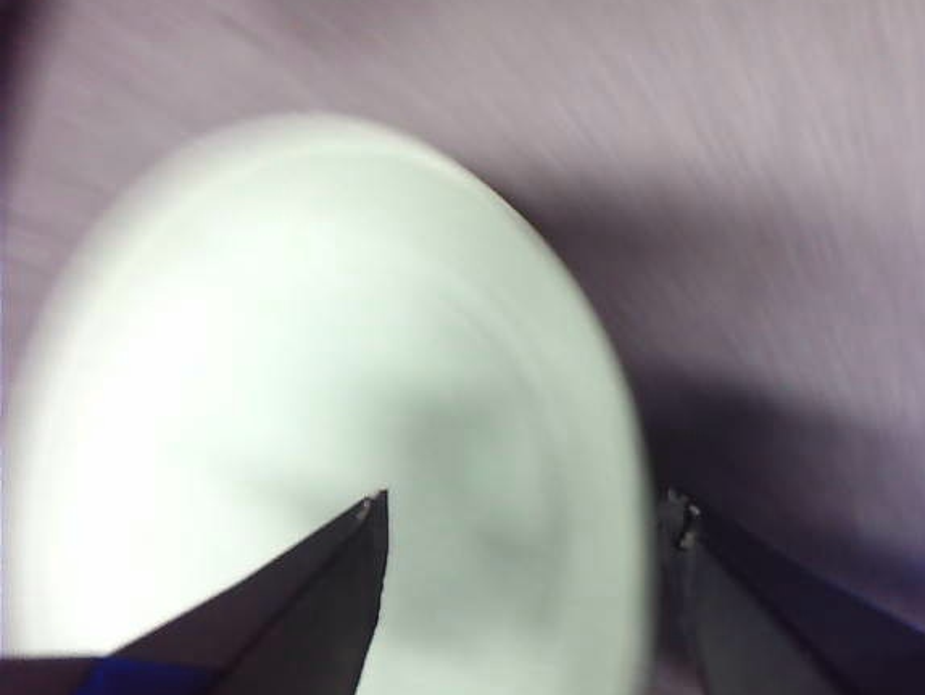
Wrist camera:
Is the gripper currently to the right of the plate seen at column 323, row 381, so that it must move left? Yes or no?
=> Yes
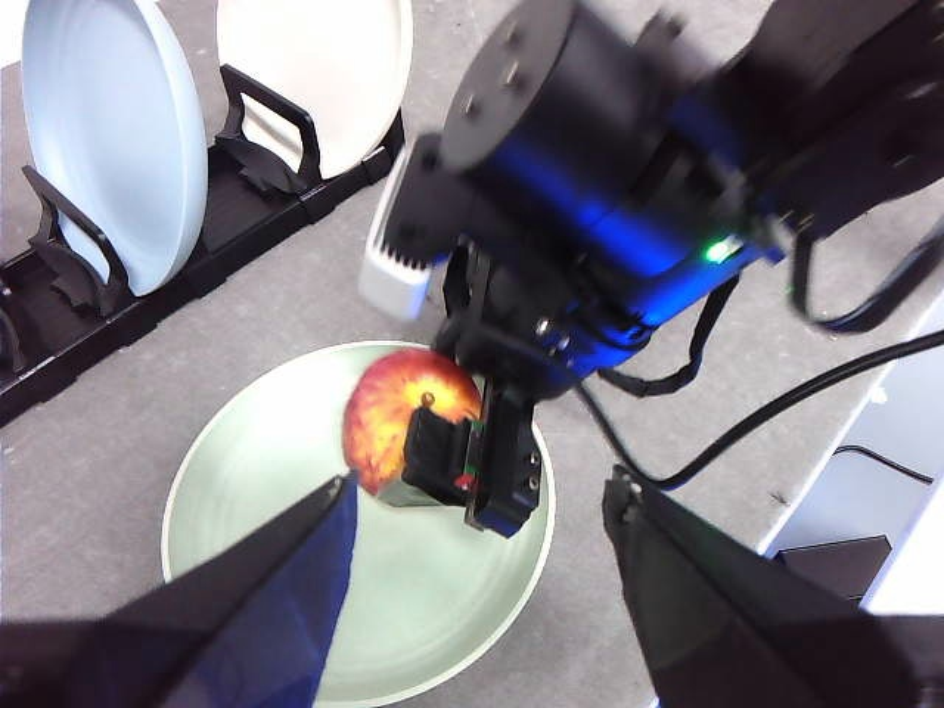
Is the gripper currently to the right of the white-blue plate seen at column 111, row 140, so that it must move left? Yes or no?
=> Yes
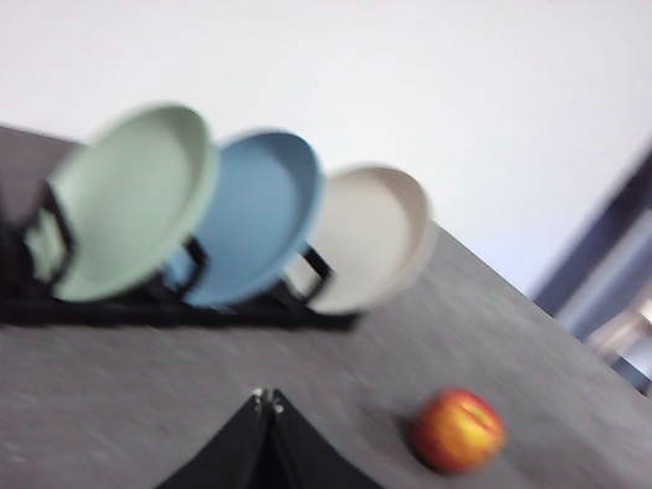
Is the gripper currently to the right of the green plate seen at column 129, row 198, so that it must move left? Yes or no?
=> Yes
